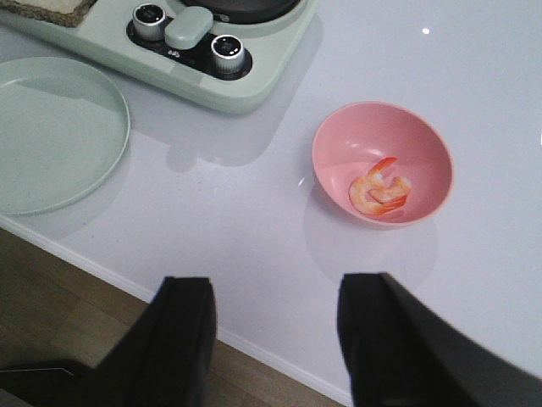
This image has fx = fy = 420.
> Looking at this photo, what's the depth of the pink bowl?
433 mm or so.
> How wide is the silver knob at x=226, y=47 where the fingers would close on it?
The silver knob at x=226, y=47: about 30 mm.
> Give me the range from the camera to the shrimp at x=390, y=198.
It's about 414 mm away.
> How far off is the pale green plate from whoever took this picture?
That's 436 mm.
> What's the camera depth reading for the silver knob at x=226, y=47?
The depth is 405 mm.
